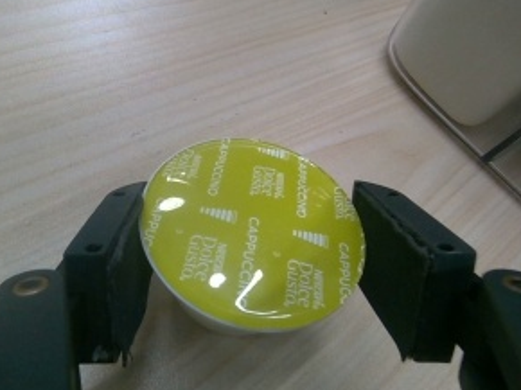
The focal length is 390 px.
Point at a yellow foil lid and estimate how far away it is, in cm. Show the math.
Location: (252, 227)
Endpoints: (141, 217), (364, 254)
Size in the image = √((364 − 141)² + (254 − 217)²) = 226 px
Actual size ≈ 4.7 cm
Depth = focal length × actual size / size in the image = 390 × 4.7 / 226 = 8.1 cm
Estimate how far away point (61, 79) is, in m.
0.145
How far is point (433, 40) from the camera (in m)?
0.164
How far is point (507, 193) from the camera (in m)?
0.162
